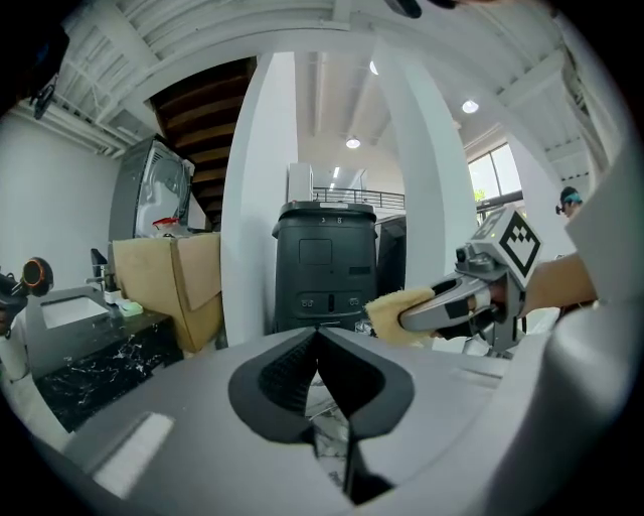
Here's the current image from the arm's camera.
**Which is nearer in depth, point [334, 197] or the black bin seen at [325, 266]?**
The black bin seen at [325, 266]

